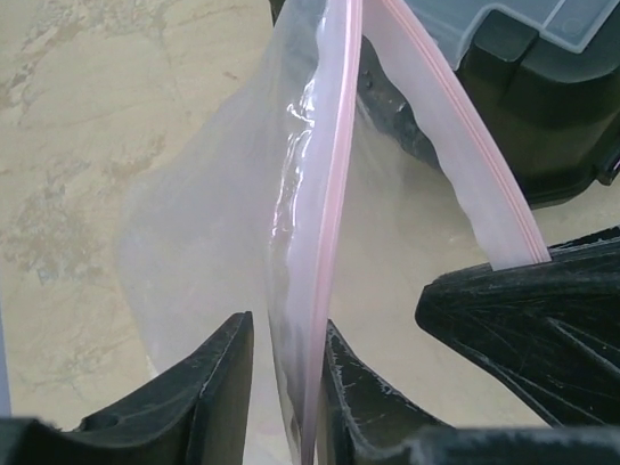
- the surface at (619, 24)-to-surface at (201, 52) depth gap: 0.285 meters.
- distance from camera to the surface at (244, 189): 0.418 meters.
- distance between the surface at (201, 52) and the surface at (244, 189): 0.142 meters.
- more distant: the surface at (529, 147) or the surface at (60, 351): The surface at (60, 351).
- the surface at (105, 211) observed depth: 0.458 meters.
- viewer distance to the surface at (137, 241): 0.443 meters.
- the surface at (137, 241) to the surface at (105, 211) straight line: 0.047 meters.
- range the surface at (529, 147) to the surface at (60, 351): 0.429 meters.
